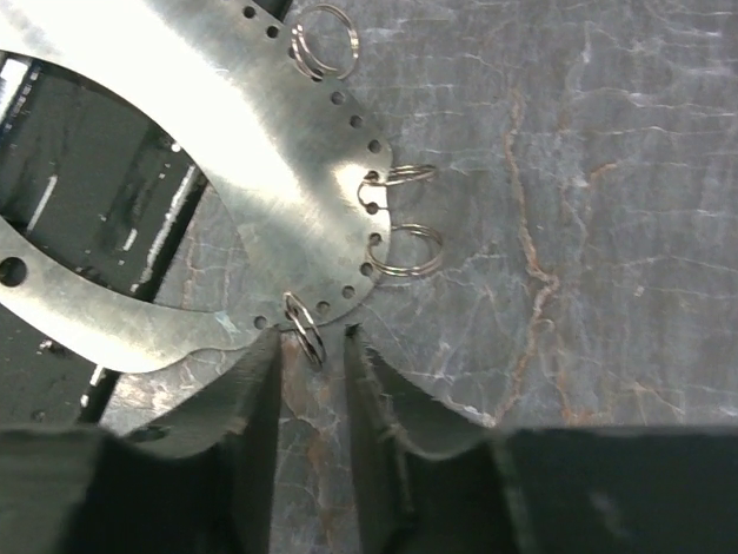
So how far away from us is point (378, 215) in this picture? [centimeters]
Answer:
16.0 centimeters
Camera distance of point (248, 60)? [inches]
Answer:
6.2 inches
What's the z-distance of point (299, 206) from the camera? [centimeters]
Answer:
15.7 centimeters
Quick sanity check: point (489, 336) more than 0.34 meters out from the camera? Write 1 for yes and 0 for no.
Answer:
0
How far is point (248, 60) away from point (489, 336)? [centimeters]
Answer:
11.5 centimeters
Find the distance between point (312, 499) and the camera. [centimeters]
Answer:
15.0 centimeters
